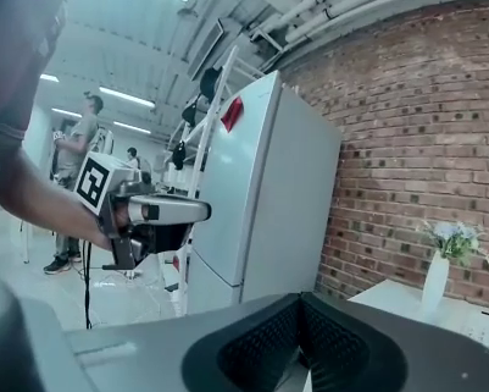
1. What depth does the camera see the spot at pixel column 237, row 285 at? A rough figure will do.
That's 655 mm.
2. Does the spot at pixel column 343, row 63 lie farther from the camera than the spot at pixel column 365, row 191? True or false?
true
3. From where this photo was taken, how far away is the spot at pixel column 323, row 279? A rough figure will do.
Estimated at 957 mm.
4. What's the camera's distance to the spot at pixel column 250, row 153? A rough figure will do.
Its depth is about 682 mm.
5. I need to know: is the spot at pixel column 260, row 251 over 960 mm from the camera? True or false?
false
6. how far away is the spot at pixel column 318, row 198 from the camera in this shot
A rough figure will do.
873 mm or so.
